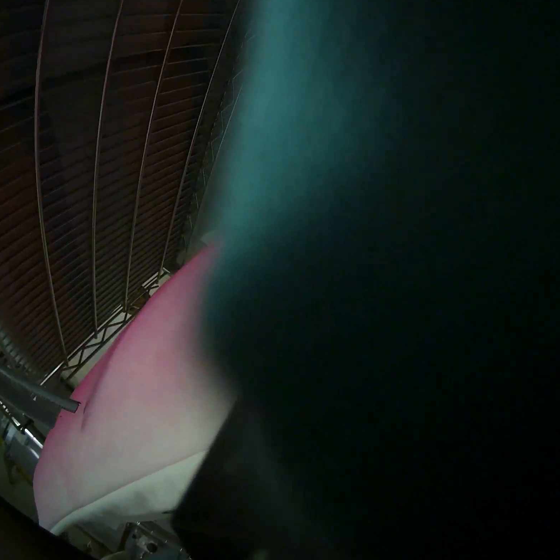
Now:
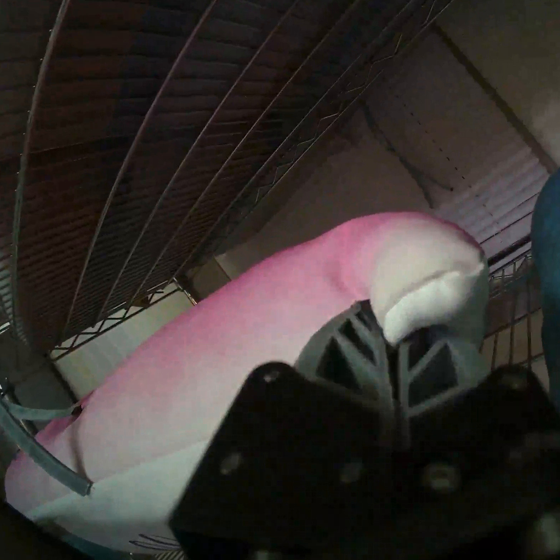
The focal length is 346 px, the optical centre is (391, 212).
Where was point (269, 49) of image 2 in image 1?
out of view
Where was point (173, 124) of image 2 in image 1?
[71, 61]
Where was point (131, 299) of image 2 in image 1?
[125, 299]
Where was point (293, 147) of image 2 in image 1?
[227, 82]
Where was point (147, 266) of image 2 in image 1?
[122, 251]
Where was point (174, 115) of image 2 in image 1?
[68, 49]
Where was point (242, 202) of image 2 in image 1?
[197, 160]
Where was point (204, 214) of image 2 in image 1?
[158, 179]
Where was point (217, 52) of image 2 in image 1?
out of view
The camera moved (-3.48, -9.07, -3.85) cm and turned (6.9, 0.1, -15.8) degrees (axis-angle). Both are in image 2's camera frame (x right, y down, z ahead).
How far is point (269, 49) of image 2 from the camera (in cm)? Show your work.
Same point in image 1: out of view, so can't triangulate
Estimated depth ≈ 31.8 cm
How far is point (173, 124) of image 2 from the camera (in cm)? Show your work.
Same point in image 1: (71, 61)
Lens distortion: too large to triangulate
Estimated depth ≈ 30.6 cm
